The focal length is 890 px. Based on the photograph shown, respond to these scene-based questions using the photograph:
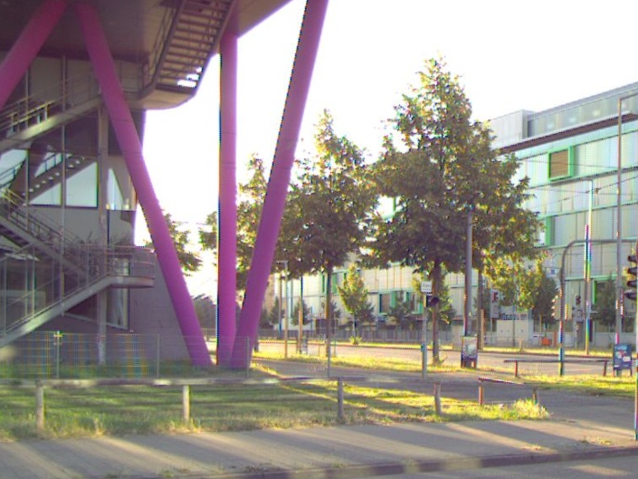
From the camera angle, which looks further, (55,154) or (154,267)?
(154,267)

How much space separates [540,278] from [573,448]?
6082cm

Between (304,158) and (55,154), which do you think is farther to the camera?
(304,158)

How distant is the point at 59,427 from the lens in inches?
493

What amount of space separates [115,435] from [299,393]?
28.4 feet

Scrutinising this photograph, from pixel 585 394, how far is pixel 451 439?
10414 millimetres

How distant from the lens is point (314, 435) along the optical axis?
12477mm

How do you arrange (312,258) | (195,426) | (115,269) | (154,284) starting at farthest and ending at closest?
(312,258)
(154,284)
(115,269)
(195,426)

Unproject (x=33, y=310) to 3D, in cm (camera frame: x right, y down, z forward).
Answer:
(-959, 236, 3090)

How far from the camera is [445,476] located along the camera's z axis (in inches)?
386

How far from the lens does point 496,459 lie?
1134 cm

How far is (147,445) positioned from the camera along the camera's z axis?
36.7 ft

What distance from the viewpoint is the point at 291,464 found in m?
10.2

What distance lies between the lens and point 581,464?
10904 millimetres

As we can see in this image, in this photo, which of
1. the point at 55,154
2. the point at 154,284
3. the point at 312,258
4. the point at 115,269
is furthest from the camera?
the point at 312,258

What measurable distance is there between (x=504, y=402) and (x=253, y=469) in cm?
1008

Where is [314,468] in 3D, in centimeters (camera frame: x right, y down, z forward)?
(-5, 258, 1033)

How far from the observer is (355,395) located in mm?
20100

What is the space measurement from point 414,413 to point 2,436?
271 inches

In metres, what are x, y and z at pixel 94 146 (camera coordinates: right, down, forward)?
(-8.17, -3.22, 33.97)

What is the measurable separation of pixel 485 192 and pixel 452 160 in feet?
10.7

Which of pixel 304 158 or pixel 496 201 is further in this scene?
pixel 304 158

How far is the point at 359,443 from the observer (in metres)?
11.8
